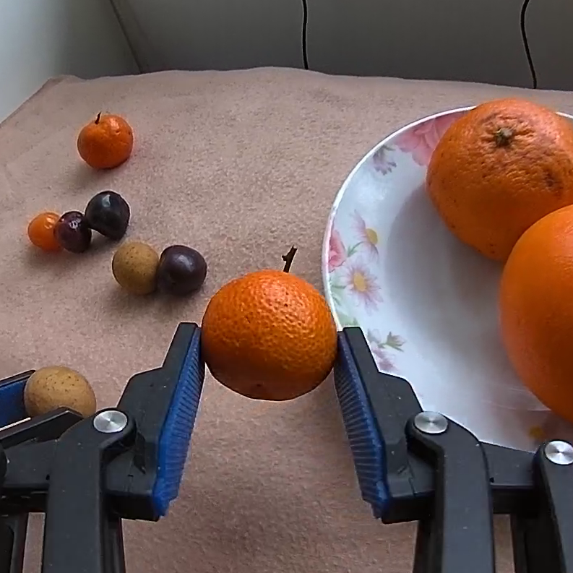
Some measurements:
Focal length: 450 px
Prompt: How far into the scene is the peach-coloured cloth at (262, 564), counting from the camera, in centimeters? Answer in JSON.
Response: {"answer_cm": 12.1}

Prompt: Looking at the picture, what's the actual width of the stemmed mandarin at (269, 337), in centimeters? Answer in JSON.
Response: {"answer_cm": 3.4}

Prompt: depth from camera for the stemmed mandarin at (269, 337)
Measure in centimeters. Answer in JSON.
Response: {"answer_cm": 10.4}

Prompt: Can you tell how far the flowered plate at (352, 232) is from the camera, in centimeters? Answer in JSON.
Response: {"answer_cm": 18.2}

